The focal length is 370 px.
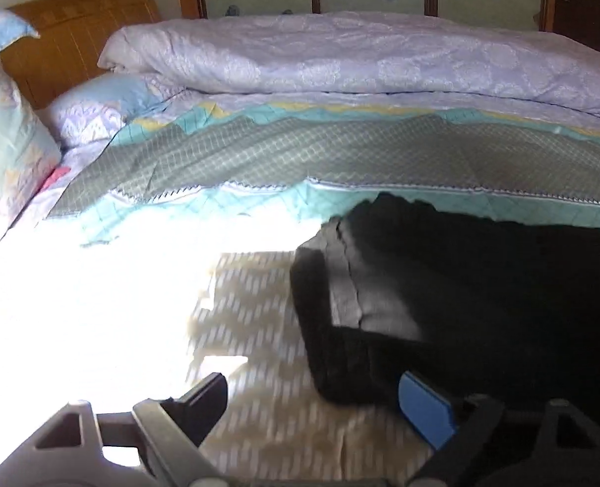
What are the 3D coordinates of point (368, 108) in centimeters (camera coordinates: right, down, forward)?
(12.8, -26.7, 68.0)

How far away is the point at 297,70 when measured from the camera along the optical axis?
82.0 cm

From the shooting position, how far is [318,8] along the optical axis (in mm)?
1703

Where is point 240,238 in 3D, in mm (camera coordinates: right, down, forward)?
(-63, -6, 387)

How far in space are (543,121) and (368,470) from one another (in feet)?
2.56

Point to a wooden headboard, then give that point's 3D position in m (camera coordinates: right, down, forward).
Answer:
(75, 25), at (-0.754, -0.764, 0.909)

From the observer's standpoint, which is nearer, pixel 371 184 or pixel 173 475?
pixel 173 475

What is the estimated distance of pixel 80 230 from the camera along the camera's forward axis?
1.427 ft

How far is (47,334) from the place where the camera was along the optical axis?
0.30 metres

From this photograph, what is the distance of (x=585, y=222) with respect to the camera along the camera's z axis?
1.228 feet

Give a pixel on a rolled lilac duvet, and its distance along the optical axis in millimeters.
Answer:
[384,59], 805 millimeters

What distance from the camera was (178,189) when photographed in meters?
0.47

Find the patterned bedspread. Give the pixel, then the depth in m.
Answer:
(270,426), 0.225 m

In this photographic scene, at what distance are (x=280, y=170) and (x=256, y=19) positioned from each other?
1.02 m

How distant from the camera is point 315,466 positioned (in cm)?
19.9

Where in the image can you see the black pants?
(507, 298)

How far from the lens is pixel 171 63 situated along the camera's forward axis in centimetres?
86.2

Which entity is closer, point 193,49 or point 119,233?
point 119,233

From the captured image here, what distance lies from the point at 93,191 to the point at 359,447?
1.661ft

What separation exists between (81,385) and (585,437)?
33.2cm
